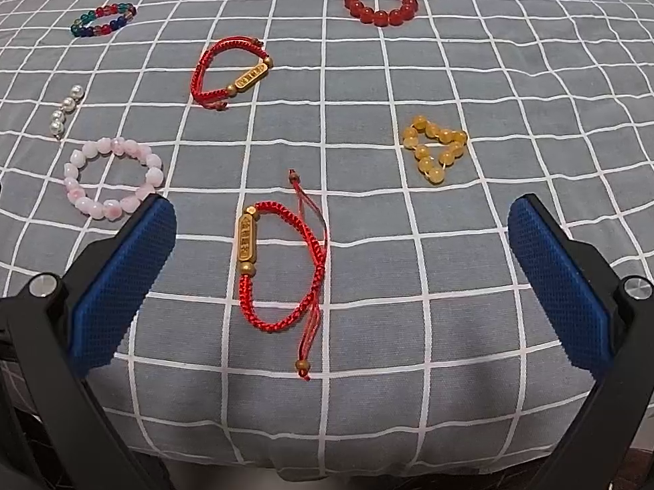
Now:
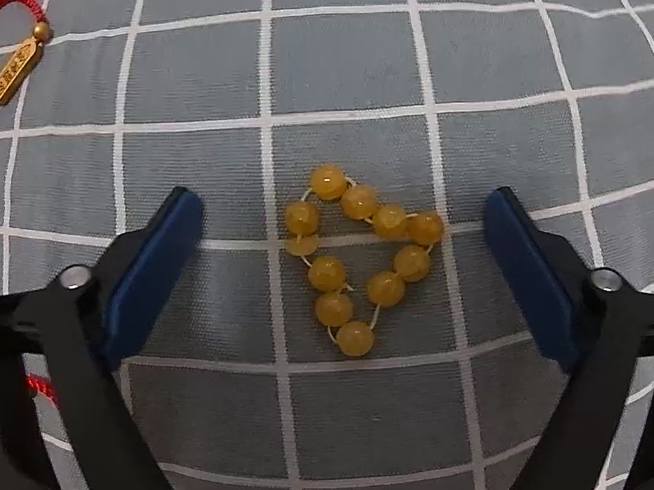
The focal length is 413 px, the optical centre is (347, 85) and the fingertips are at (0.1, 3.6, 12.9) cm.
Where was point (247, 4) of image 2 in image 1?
[377, 63]
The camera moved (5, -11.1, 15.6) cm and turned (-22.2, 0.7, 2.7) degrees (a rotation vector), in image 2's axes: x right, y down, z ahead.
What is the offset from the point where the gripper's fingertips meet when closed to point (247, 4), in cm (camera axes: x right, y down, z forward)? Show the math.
Same point in image 1: (377, 63)
Lens distortion: small
Corrected for the turn = (377, 63) rotated by (22.2, -0.7, -2.7) degrees = (369, -111)
Disparity in x = 369 - 247 = 122 px
Pixels from centre = 369 - 347 = 22 px
Depth = (focal length * move right - pixels from centre * move ahead) / disparity = (413 * 5 - 22 * 15.6) / 122 = (2065 - 343.2) / 122 = 1721.8 / 122 = 14.1 cm
Right of the camera ≈ -3.5 cm
Down from the camera ≈ -2.9 cm
Offset = (right, down, depth) - fingertips = (-3.5, -2.9, 14.1) - (0.1, 3.6, 12.9) = (-3.6, -6.5, 1.2) cm
Would closing now pinch that exact spot? no
